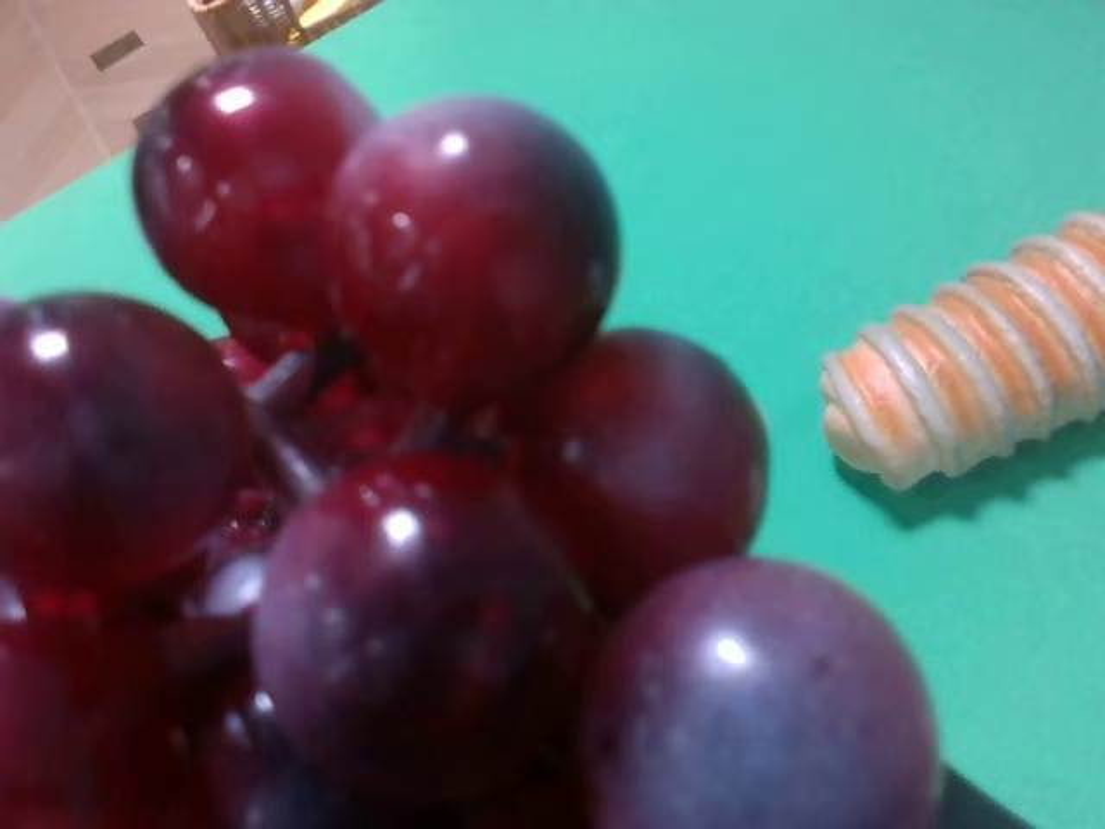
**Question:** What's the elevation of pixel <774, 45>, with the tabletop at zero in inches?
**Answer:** Its height is 0.0 inches.

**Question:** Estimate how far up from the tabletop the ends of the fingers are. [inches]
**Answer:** I'd estimate 7.5 inches.

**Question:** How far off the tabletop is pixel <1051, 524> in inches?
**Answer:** Its height is 0.0 inches.

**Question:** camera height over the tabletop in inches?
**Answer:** The camera is at 11.8 inches.

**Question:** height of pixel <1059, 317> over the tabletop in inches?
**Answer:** It's 1.6 inches up.

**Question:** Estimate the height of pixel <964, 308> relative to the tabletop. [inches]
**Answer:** It's 1.6 inches up.

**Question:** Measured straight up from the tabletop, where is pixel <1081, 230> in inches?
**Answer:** Its height is 1.6 inches.

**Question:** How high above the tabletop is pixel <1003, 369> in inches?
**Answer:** Its height is 1.5 inches.

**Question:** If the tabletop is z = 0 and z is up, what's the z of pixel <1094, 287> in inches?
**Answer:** Its height is 1.6 inches.

